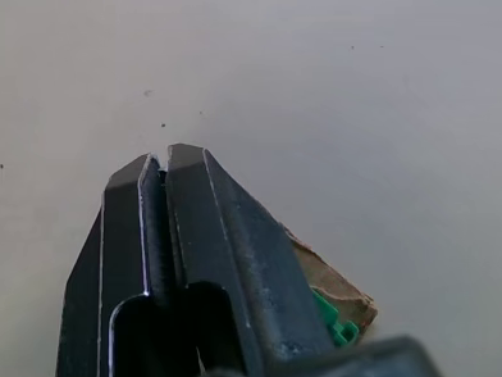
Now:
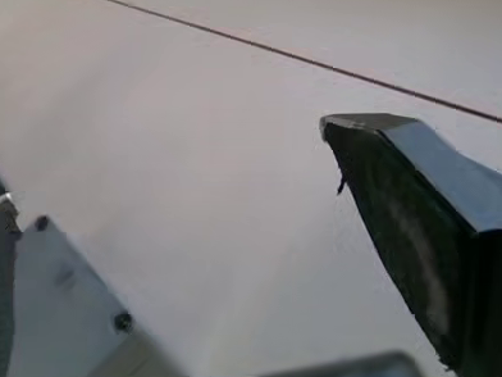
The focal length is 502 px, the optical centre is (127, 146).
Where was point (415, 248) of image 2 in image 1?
on the gripper
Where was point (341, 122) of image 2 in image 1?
on the gripper
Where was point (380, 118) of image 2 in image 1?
on the gripper
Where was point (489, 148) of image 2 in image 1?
out of view
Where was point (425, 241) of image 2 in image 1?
on the gripper
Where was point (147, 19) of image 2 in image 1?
out of view
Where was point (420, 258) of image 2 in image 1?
on the gripper
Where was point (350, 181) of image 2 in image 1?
on the gripper
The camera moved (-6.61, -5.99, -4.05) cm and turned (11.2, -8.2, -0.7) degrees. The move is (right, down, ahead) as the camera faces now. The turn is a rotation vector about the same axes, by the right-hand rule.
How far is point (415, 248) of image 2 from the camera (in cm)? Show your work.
In image 1: it moves with the camera, so can't triangulate
Estimated depth ≈ 7.3 cm
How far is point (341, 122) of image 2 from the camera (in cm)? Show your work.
In image 1: it moves with the camera, so can't triangulate
Estimated depth ≈ 9.7 cm
